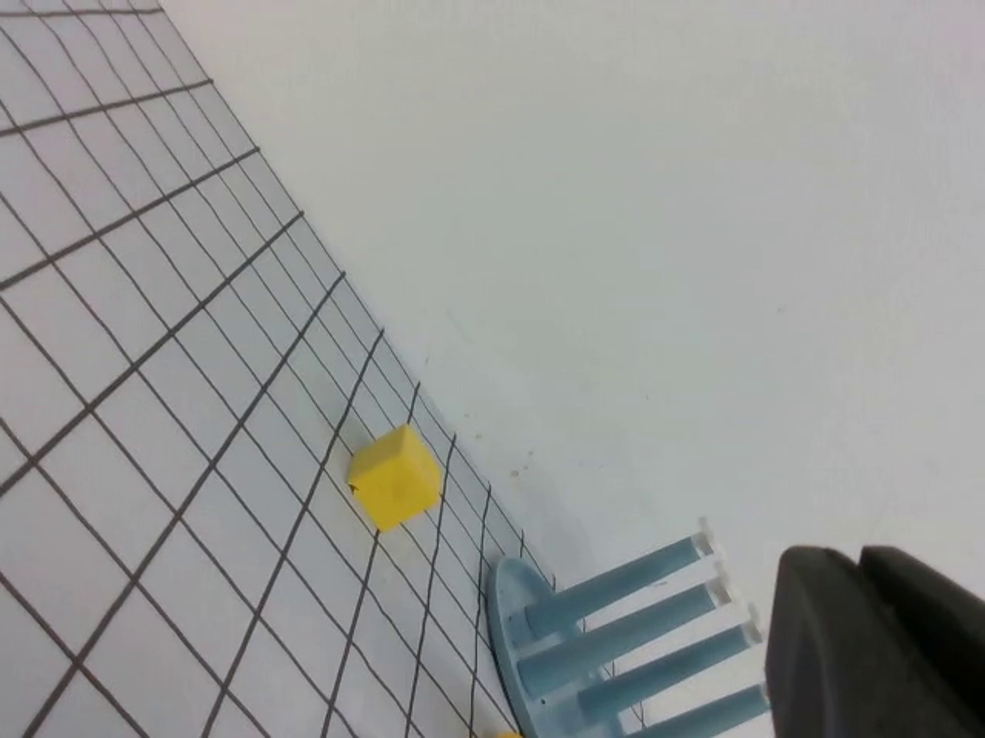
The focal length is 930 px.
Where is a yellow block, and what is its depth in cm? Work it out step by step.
Position in the image: (394, 475)
Edge pixels: (358, 500), (431, 456)
Span in pixels = √((431 - 358)² + (500 - 456)²) = 85 px
Actual span ≈ 4.4 cm
Depth = focal length · actual span / span in pixels = 930 · 4.4 / 85 = 48.1 cm
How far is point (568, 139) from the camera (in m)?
0.608
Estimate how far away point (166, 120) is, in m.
0.489
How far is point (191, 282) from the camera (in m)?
0.425
